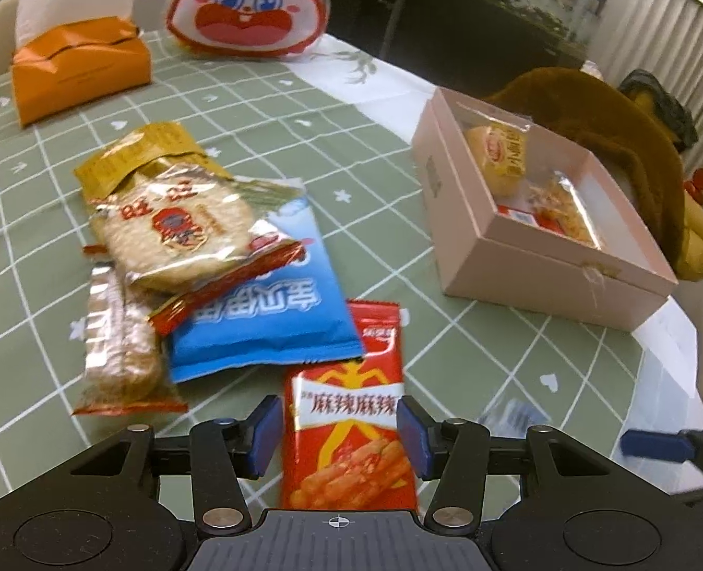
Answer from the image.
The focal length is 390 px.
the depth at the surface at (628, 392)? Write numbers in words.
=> Ten inches
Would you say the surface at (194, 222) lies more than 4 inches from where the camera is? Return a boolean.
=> True
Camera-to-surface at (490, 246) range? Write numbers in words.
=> Nine inches
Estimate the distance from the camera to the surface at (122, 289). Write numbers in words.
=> Seven inches
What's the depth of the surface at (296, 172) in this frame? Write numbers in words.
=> Twelve inches
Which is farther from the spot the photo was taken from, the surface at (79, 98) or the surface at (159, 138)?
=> The surface at (79, 98)
